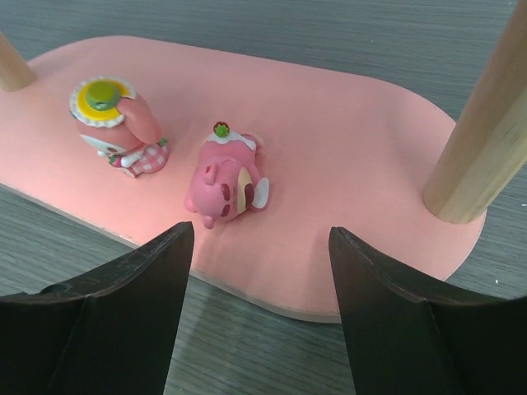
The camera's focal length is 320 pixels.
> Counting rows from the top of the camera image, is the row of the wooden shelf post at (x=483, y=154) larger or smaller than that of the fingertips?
smaller
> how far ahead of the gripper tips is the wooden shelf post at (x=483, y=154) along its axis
1.2cm
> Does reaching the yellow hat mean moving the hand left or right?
left
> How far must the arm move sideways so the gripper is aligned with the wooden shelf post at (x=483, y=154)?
right: 8.9cm
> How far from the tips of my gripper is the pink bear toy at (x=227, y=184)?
2.9cm
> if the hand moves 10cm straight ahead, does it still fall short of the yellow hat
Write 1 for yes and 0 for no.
0
